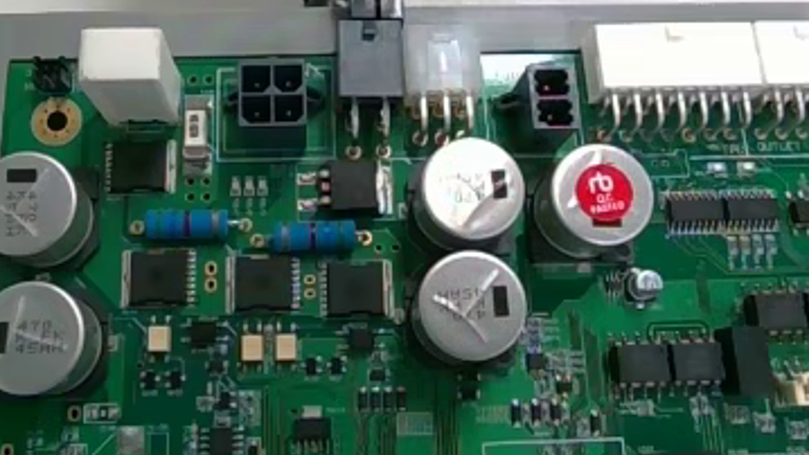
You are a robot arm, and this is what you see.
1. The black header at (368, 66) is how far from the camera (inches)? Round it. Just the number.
7
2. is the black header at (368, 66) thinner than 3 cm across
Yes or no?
Yes.
